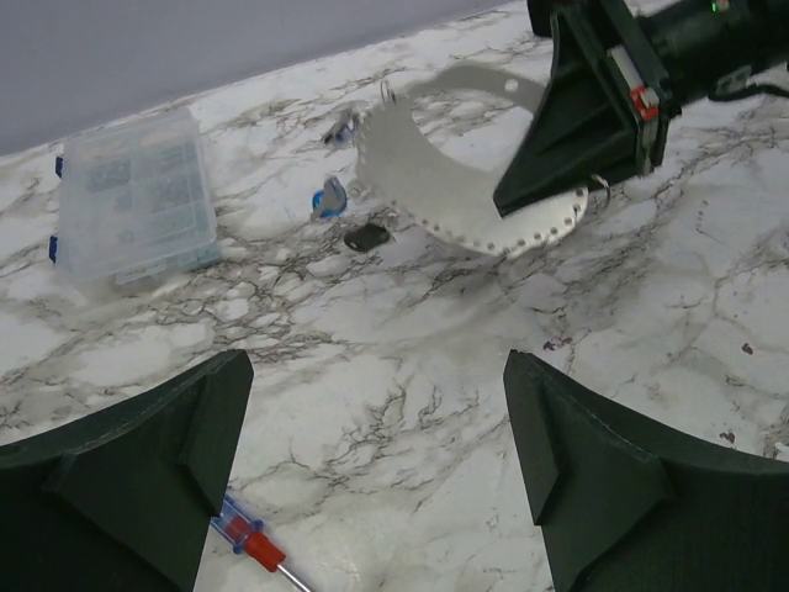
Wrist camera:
[INFO] the screwdriver L/R: left
[INFO] the screwdriver range from camera (centimetres): 30.9
